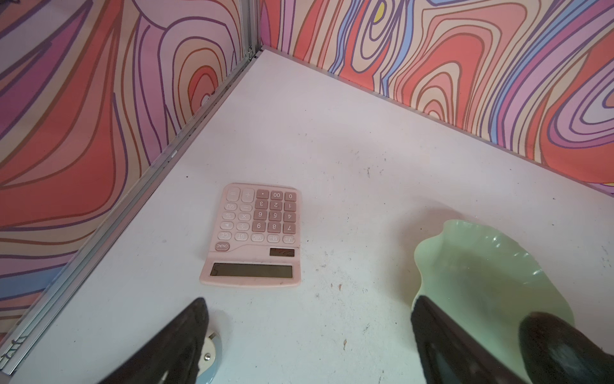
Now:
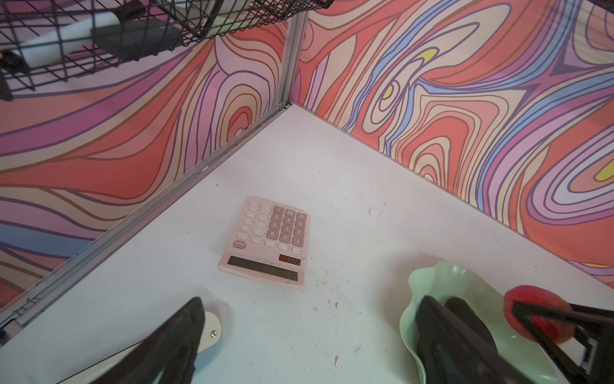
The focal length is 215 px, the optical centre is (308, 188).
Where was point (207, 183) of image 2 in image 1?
[175, 177]
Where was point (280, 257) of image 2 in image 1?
[271, 252]
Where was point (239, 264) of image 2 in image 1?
[224, 272]
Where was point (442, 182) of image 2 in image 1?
[450, 118]
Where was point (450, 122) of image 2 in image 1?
[460, 41]
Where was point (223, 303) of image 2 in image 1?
[217, 311]
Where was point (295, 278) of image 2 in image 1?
[290, 274]
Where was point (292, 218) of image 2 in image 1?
[280, 201]
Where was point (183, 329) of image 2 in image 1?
on the gripper
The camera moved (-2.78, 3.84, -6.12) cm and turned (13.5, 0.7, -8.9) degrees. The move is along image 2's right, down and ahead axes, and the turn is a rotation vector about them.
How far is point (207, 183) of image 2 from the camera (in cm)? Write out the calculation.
In image 1: (175, 177)
Lens distortion: small
Without the rotation = (175, 177) rotated by (-13.5, -0.7, 8.9) degrees = (170, 207)
Disparity in x = 170 - 207 = -37 px
Pixels from centre = 170 - 308 = -138 px
Depth = (focal length · move right - pixels from centre · move ahead) / disparity = (215 · (-2.78) - (-138) · (-6.12)) / (-37) = (-597.7 - 844.56) / (-37) = -1442.26 / (-37) = 39.0 cm
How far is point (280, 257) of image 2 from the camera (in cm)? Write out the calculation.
In image 1: (271, 252)
Lens distortion: small
Without the rotation = (271, 252) rotated by (-13.5, -0.7, 8.9) degrees = (250, 305)
Disparity in y = 305 - 257 = 48 px
Pixels from centre = 305 - 188 = 117 px
Depth = (focal length · move down - pixels from centre · move ahead) / disparity = (215 · 3.84 - 117 · (-6.12)) / 48 = (825.6 - (-716.04)) / 48 = 1541.64 / 48 = 32.1 cm
